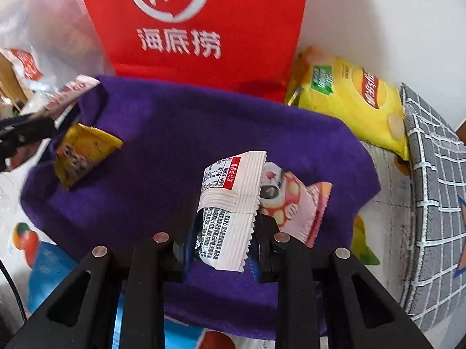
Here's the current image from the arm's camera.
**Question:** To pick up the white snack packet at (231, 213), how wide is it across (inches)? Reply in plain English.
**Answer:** The width across the white snack packet at (231, 213) works out to 1.1 in.

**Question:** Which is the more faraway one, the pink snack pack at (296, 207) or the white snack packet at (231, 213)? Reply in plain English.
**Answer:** Between the pink snack pack at (296, 207) and the white snack packet at (231, 213), the greater distance from the camera belongs to the pink snack pack.

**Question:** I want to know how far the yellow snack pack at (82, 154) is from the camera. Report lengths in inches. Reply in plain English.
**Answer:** The z-distance from the camera to the yellow snack pack at (82, 154) is 6.8 in.

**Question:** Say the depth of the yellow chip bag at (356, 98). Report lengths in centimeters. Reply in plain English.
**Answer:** Seen from the camera, the yellow chip bag at (356, 98) lies at a depth of 19.3 cm.

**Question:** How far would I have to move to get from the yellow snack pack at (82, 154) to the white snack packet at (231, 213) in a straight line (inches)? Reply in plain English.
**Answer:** The white snack packet at (231, 213) lies at a distance from the yellow snack pack at (82, 154) of about 6.7 in.

